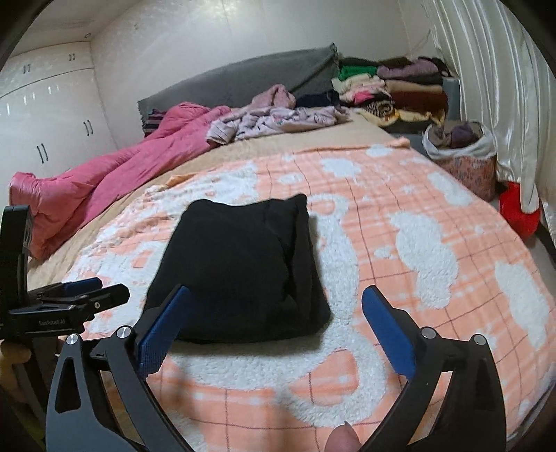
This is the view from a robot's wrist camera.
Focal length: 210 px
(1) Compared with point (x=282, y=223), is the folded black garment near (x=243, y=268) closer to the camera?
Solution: Yep.
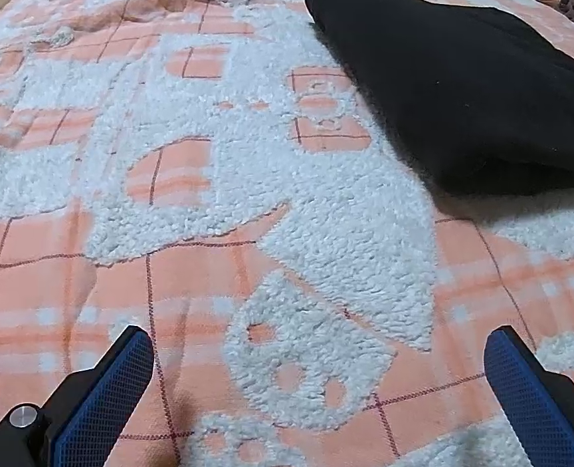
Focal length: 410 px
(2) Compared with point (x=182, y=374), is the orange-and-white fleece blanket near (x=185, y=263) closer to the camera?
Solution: Nope.
